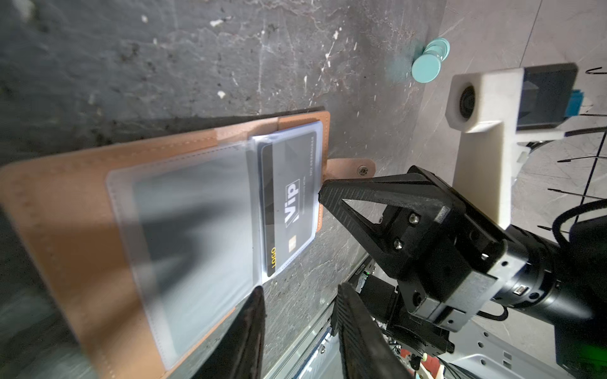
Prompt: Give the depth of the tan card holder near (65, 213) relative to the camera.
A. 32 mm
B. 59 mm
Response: B

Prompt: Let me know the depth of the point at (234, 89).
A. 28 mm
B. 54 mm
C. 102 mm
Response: C

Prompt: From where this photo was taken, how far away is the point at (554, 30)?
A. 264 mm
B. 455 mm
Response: B

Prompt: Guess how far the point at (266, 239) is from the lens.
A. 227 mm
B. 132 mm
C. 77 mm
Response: B

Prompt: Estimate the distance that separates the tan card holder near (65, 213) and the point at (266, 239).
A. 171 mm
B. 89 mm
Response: B

